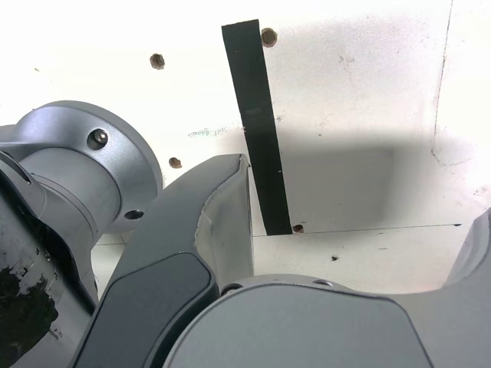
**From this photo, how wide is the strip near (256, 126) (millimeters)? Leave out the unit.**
19

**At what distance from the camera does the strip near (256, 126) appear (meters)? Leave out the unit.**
0.19

